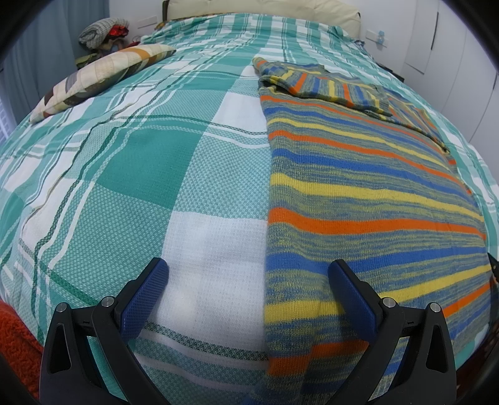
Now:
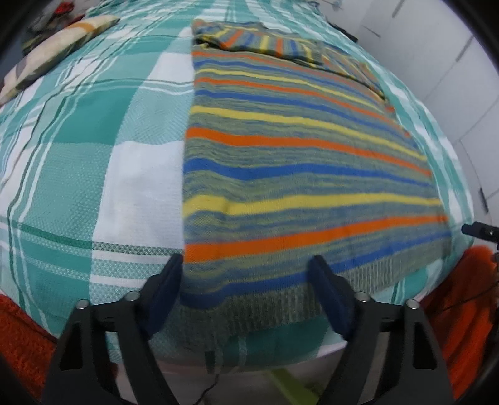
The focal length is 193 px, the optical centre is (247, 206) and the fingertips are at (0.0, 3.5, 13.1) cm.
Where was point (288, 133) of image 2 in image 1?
[376, 214]
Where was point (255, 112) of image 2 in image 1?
[343, 185]
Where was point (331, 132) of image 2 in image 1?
[414, 206]
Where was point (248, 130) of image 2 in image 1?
[336, 213]
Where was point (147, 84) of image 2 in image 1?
[213, 130]
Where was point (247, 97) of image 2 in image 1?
[331, 162]
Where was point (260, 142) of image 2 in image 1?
[348, 230]
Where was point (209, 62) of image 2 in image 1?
[283, 109]
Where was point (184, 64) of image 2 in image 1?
[253, 108]
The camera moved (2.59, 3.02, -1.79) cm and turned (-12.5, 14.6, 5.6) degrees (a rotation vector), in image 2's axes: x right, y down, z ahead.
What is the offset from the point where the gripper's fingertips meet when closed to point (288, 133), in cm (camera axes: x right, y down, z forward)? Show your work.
Same point in image 1: (376, 214)
Lens distortion: too large to triangulate
Estimated depth ~ 14.9 cm
Right of the camera ~ 3.4 cm
Down from the camera ~ -6.0 cm
Offset = (right, down, depth) - fingertips = (3.4, -6.0, 14.9) - (0.0, 3.5, 13.1) = (3.4, -9.5, 1.8) cm
Between the fingers? no
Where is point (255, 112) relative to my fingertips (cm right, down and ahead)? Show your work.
Same point in image 1: (343, 185)
Lens distortion: too large to triangulate
Estimated depth ~ 15.1 cm
Right of the camera ~ 0.7 cm
Down from the camera ~ -8.1 cm
Offset = (right, down, depth) - fingertips = (0.7, -8.1, 15.1) - (0.0, 3.5, 13.1) = (0.7, -11.6, 2.0) cm
Between the fingers? no
